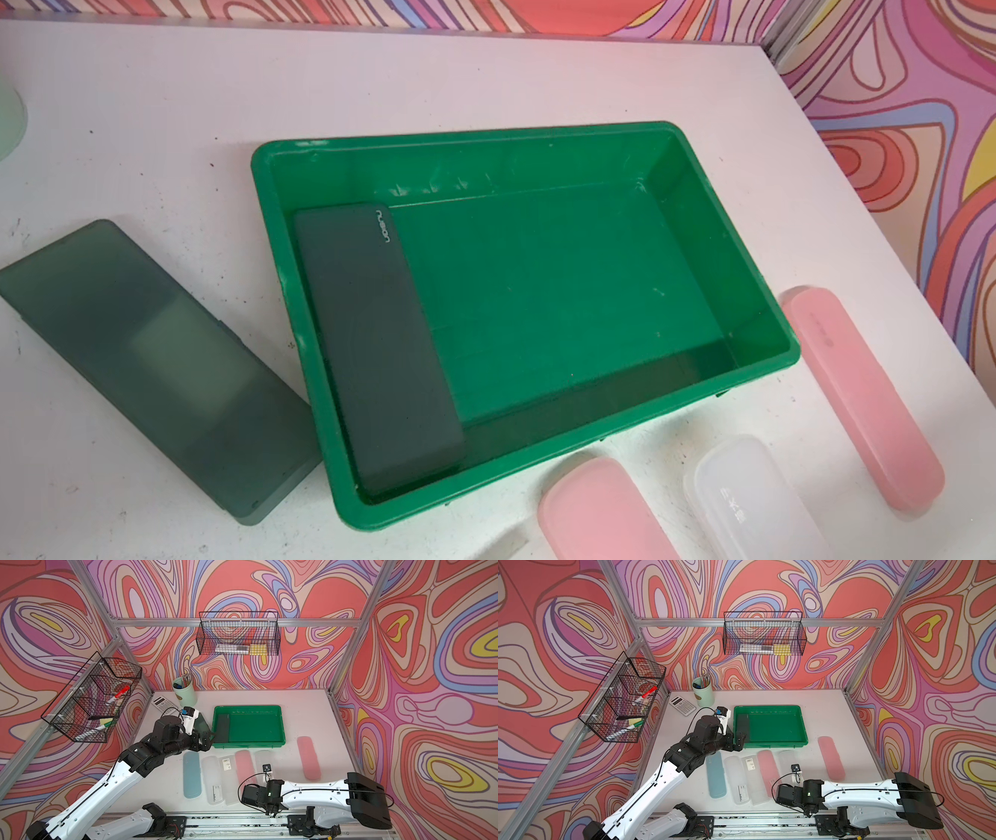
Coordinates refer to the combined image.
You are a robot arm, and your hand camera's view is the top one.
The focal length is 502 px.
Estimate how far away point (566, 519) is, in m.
0.345
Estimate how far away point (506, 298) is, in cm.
41.3
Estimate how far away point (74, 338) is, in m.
0.285
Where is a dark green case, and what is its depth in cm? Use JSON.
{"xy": [151, 364], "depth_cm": 29.2}
